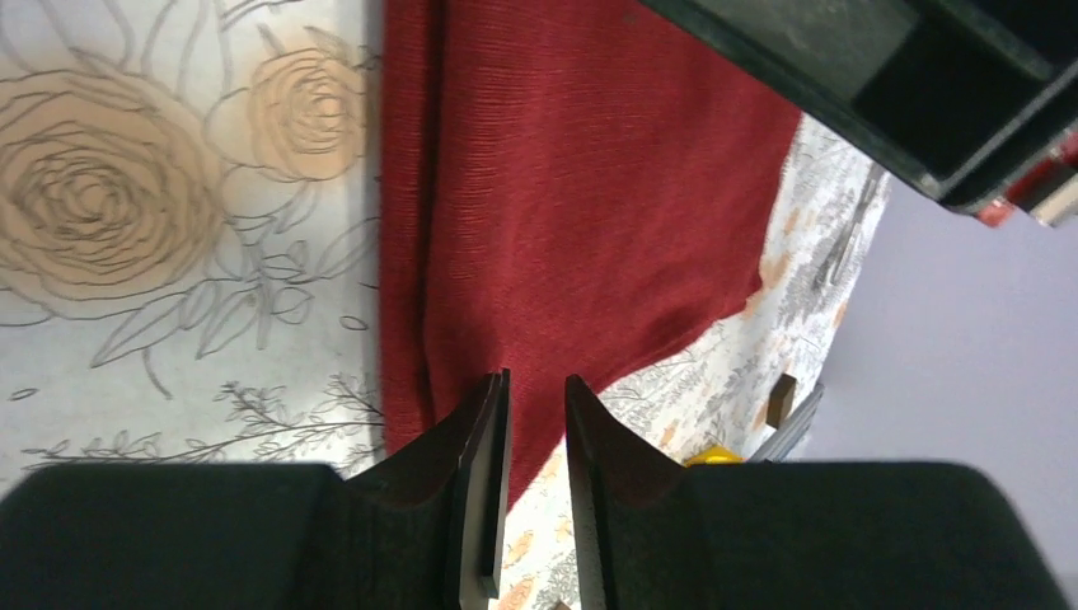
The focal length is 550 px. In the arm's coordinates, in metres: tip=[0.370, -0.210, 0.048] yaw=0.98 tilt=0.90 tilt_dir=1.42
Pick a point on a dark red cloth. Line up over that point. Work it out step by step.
Dark red cloth: at (585, 142)
Going straight down, the gripper lands at: (485, 353)
Offset right in the picture ≈ 0.054 m
Offset up in the picture ≈ 0.050 m
Picture right, in the arm's axes = (cos(yaw), sin(yaw)) = (cos(0.98), sin(0.98)) = (0.557, 0.830)
Picture up, in the arm's axes = (-sin(yaw), cos(yaw)) = (-0.830, 0.557)
Move = offset right × picture right + offset up × picture up = 0.054 × (0.557, 0.830) + 0.050 × (-0.830, 0.557) = (-0.011, 0.073) m
Goal = tip + move = (0.370, -0.210) + (-0.011, 0.073) = (0.359, -0.137) m
Length of the move = √((-0.011)² + 0.073²) = 0.074 m
Lined up before moving (within 0.02 m)? 0.074 ≥ 0.02, so no
